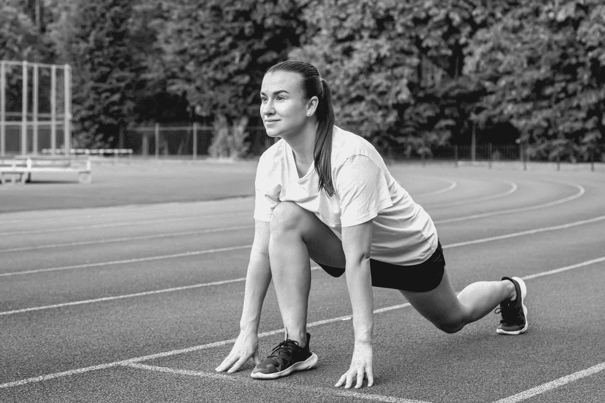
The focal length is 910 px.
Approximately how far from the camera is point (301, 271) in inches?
178

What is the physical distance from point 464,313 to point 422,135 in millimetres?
41431

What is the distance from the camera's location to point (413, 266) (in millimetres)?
4664

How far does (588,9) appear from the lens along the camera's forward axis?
39.8 metres

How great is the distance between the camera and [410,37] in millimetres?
45188

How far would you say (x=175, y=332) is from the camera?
19.0 ft

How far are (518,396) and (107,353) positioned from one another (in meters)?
2.31

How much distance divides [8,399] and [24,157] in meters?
23.7

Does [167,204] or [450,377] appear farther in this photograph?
[167,204]

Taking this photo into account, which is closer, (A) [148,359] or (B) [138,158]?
(A) [148,359]

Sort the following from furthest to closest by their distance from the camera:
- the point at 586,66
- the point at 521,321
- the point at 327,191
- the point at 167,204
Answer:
the point at 586,66 > the point at 167,204 > the point at 521,321 > the point at 327,191

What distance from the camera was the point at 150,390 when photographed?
170 inches

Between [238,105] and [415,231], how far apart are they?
48.2 metres

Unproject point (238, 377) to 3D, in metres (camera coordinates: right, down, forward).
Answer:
(-0.32, 0.88, 4.55)

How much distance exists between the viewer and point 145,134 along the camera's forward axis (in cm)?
5775

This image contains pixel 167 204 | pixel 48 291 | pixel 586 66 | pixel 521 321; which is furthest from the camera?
pixel 586 66

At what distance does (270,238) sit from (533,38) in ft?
126

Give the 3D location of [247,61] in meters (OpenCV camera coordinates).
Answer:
(-3.13, -7.93, 51.59)

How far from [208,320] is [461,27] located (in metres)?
40.8

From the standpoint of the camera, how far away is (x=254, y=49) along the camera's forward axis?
169 feet

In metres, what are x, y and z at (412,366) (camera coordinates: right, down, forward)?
(0.58, 0.87, 4.81)

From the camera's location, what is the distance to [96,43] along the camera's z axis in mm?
57125

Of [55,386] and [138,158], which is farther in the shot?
[138,158]
